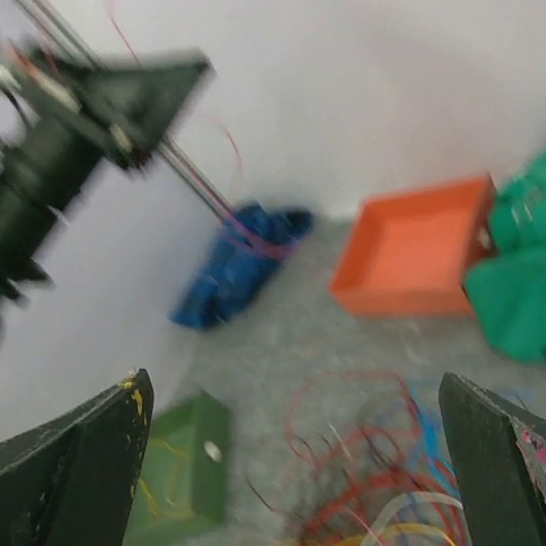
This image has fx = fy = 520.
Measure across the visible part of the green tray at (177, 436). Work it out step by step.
Actual span ≈ 20.3 cm
Edge pixels: (171, 544), (206, 393)
Span in the image = sqrt((206 - 171)^2 + (544 - 393)^2) = 155 px
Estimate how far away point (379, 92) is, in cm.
69.0
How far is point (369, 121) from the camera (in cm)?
73.6
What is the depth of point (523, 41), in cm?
56.4
